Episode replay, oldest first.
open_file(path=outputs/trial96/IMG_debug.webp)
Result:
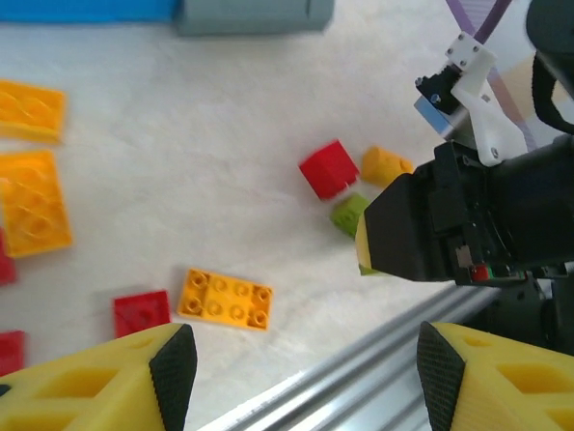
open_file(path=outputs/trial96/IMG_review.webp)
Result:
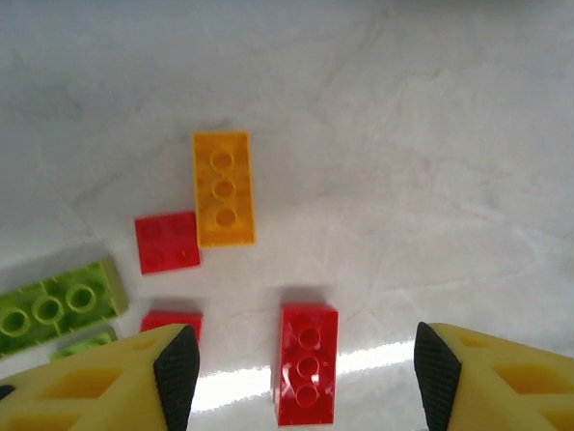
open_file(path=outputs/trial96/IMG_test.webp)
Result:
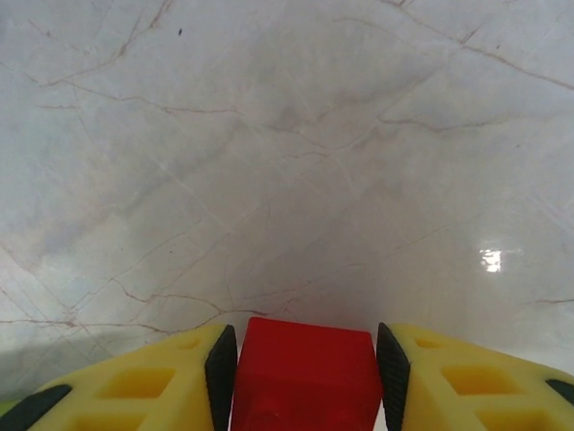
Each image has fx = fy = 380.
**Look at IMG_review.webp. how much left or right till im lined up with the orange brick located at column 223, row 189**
4.5 centimeters to the left

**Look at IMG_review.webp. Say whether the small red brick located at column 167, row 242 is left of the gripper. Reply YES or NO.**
YES

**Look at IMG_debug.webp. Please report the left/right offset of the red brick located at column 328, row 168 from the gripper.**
2.2 centimeters to the right

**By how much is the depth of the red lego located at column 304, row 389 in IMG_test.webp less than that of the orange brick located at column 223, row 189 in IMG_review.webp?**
13.2 centimeters

